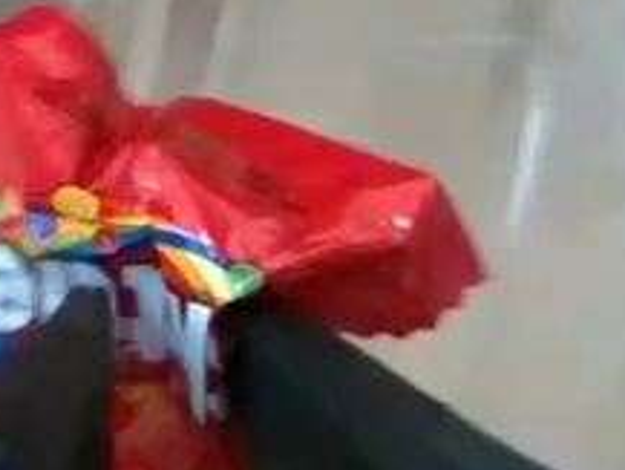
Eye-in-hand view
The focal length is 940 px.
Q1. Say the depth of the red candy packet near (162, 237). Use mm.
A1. 95 millimetres

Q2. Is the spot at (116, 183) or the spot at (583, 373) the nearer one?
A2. The spot at (116, 183)

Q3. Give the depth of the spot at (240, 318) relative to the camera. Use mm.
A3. 98 millimetres

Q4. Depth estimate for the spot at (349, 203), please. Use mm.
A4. 99 millimetres

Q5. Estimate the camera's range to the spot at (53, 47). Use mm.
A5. 113 millimetres

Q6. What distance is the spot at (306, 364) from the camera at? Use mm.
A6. 86 millimetres

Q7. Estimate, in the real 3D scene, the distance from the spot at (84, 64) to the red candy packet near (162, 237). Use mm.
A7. 31 millimetres

